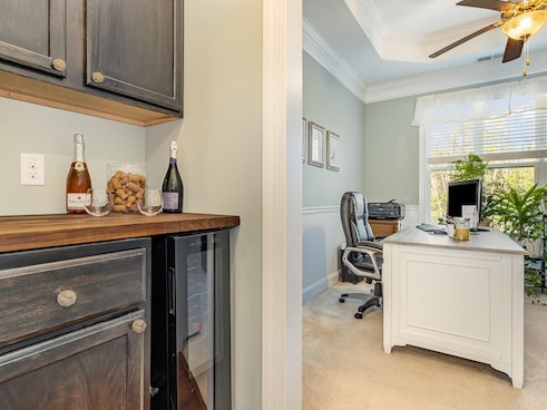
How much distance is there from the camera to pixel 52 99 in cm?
111

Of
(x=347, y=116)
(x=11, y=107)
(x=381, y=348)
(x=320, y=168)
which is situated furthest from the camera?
(x=347, y=116)

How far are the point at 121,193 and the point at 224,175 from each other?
0.46 m

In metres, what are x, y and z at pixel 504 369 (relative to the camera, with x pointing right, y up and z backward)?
(1.30, -0.93, -1.81)

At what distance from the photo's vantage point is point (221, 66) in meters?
1.21

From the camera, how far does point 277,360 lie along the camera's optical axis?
1.08 meters

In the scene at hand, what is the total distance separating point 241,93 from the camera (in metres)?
1.16

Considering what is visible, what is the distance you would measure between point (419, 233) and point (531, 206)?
2056 millimetres

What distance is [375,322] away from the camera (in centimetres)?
265

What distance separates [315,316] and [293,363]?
1690 mm

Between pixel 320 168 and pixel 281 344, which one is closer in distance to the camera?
pixel 281 344

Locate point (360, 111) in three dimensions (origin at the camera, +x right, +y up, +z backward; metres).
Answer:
(1.31, 1.42, -4.70)

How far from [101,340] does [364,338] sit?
2043 mm

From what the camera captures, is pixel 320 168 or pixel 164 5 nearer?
pixel 164 5

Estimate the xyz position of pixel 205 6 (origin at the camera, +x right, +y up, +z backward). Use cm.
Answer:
(-29, 83, -125)

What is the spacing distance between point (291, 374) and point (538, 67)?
465 centimetres

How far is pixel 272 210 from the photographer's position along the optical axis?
1.09m

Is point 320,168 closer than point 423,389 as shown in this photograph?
No

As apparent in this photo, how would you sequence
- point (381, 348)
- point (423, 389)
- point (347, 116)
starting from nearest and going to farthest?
point (423, 389), point (381, 348), point (347, 116)

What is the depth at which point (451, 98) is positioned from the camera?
166 inches

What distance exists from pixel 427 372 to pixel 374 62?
347 centimetres

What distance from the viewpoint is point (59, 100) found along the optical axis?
1123 mm

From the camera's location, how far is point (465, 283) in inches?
74.5
